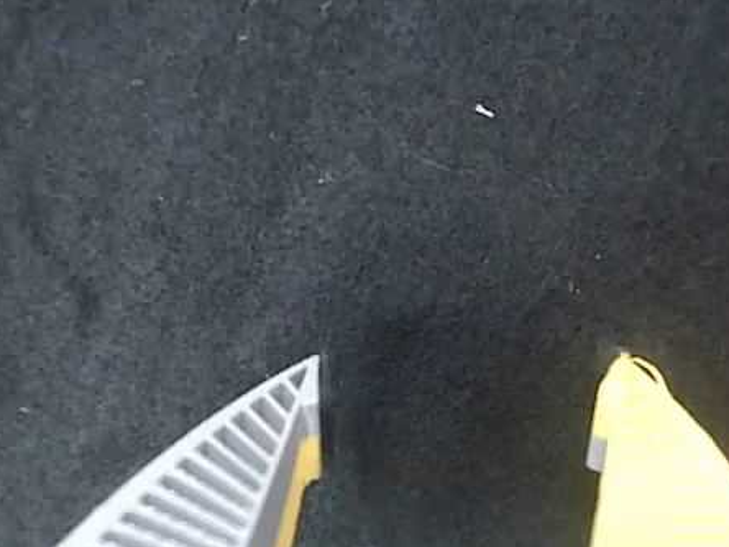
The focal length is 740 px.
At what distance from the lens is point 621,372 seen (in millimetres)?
123

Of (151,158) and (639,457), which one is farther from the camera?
(151,158)

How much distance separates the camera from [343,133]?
13.4 centimetres

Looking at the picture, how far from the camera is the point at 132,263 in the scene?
135 mm

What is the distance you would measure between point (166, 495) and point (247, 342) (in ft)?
0.150

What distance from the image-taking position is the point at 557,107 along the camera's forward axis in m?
0.133

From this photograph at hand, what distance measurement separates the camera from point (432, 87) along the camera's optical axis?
13.3cm

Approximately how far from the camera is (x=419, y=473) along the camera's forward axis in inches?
5.39

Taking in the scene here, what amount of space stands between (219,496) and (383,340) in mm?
50

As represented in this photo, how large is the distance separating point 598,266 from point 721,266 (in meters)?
0.022

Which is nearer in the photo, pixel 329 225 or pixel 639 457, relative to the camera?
pixel 639 457

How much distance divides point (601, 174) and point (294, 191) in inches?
2.17

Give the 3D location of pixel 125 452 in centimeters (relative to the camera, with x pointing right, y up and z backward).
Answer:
(-4.4, -3.3, -13.7)

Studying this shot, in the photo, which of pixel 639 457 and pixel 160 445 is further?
pixel 160 445

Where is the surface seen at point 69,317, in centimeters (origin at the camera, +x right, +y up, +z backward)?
(-5.3, -0.8, -13.6)

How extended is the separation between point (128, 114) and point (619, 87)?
0.088 metres

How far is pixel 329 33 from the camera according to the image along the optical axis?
5.23 inches

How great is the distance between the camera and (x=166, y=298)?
0.135 m

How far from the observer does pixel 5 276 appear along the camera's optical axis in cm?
13.6

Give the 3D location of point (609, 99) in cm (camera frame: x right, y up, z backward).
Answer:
(4.4, 3.1, -13.3)

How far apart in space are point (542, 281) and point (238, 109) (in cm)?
6.3
